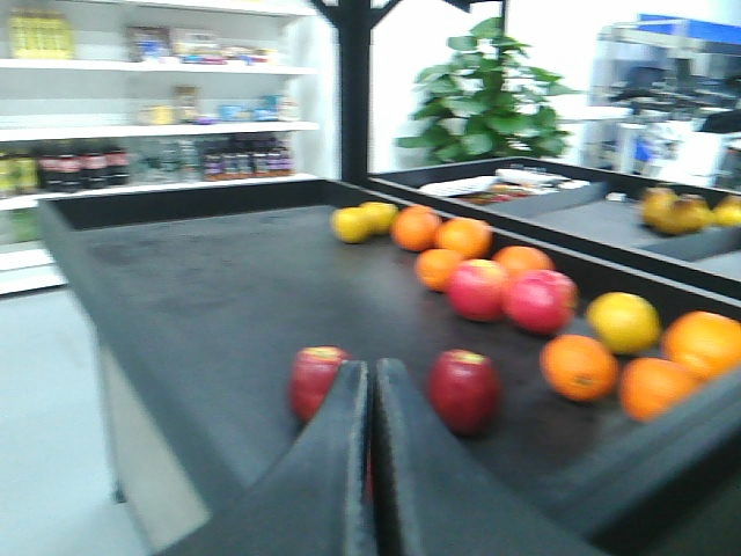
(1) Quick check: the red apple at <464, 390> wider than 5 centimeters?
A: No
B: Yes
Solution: B
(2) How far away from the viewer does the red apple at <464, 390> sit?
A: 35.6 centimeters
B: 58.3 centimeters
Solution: B
